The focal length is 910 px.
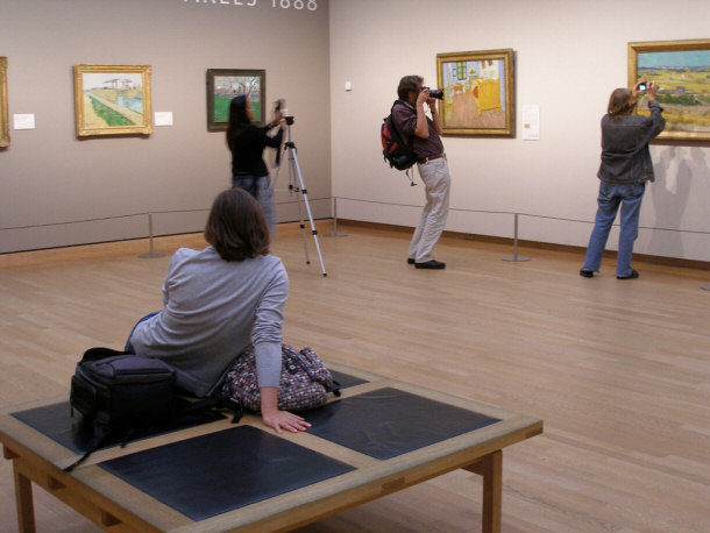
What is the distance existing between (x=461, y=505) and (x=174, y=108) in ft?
30.1

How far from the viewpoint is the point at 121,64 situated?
38.0 ft

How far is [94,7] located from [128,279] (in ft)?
12.5

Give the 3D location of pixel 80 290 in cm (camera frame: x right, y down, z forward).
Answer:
(-277, 24, 920)

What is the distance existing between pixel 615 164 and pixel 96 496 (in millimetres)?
7499

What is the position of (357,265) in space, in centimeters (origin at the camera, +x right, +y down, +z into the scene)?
(3, -1, 1042)

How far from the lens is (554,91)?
1105 cm

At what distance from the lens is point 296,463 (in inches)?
124

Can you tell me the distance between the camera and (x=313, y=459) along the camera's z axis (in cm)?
321

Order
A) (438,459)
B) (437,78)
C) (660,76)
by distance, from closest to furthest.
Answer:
(438,459)
(660,76)
(437,78)

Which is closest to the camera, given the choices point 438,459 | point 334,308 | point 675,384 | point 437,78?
point 438,459

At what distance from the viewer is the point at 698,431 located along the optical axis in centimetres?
498

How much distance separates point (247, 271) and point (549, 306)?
5019 millimetres

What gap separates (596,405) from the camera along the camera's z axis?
542 cm

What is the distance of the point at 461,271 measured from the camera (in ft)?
32.9

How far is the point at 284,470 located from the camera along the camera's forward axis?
10.2 feet

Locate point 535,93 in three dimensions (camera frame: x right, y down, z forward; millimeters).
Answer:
(2241, -2140, 11266)

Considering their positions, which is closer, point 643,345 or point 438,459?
point 438,459

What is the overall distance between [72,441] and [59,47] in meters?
8.77

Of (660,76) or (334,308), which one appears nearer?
(334,308)

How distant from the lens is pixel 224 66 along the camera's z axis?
12.6 metres

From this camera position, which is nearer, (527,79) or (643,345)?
(643,345)

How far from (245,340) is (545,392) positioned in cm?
256
